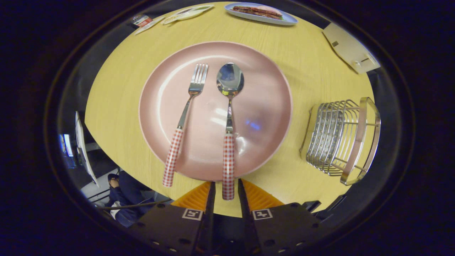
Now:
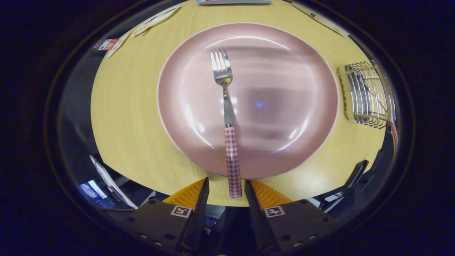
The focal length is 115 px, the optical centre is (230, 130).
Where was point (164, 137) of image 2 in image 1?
[138, 121]
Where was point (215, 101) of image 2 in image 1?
[180, 107]
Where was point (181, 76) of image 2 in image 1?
[167, 79]
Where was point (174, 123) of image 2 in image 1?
[146, 113]
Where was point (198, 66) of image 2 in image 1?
[181, 74]
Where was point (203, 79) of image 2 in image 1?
[180, 86]
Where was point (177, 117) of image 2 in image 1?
[150, 110]
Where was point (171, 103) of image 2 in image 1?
[150, 98]
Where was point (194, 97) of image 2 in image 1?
[168, 99]
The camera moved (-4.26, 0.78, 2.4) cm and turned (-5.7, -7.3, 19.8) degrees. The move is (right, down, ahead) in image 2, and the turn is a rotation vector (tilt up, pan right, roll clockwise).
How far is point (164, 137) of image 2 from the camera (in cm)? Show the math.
In image 1: (138, 121)
Lens distortion: too large to triangulate
Estimated depth ~ 13.9 cm
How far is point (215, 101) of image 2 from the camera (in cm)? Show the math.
In image 1: (180, 107)
Lens distortion: too large to triangulate
Estimated depth ~ 11.7 cm
